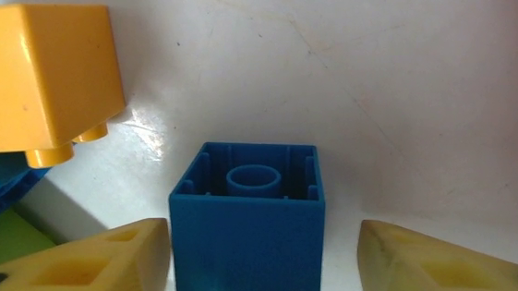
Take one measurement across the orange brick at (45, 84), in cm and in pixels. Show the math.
Real size ≈ 3.4 cm
Endpoints: (45, 5), (45, 166)
Apparent size = 166 - 5 = 161 px
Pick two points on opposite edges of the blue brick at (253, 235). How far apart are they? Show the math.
Real size ≈ 3.2 cm
Endpoints: (171, 235), (323, 235)
Apparent size = 323 - 171 = 152 px
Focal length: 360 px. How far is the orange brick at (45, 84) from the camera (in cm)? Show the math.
Depth = focal length × real size / apparent size = 360 × 3.4 / 161 = 7.6 cm
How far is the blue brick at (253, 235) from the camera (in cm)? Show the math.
Depth = focal length × real size / apparent size = 360 × 3.2 / 152 = 7.6 cm
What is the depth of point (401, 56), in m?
0.093
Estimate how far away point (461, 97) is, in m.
0.094
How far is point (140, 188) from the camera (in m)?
0.109
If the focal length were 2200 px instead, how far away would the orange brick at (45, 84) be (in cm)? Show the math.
Depth = focal length × real size / apparent size = 2200 × 3.4 / 161 = 46.5 cm
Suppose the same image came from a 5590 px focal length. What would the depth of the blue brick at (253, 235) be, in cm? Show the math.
Depth = focal length × real size / apparent size = 5590 × 3.2 / 152 = 117.7 cm
